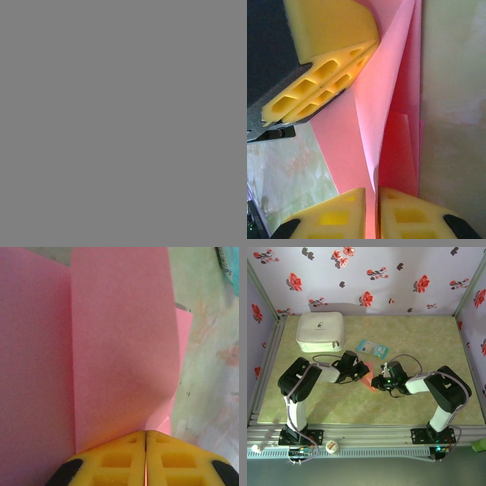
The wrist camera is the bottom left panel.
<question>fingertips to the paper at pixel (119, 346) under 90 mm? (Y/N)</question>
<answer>Y</answer>
